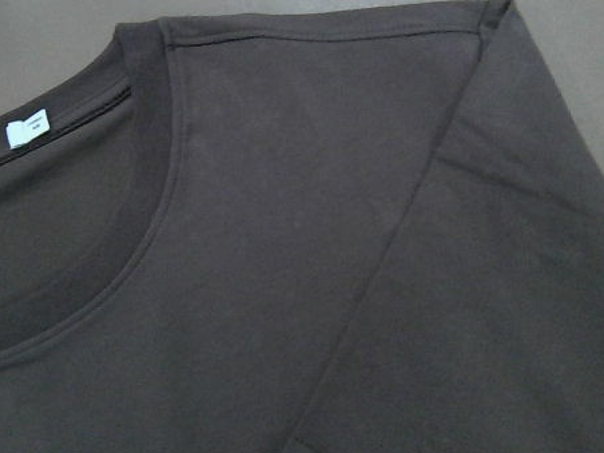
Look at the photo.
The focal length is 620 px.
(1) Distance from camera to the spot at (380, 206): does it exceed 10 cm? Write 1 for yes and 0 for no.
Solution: 1
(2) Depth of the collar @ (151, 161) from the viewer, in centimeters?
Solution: Approx. 25.0 cm
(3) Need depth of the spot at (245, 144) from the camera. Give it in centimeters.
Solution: Approx. 24.8 cm
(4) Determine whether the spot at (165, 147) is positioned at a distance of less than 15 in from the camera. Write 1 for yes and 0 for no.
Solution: 1
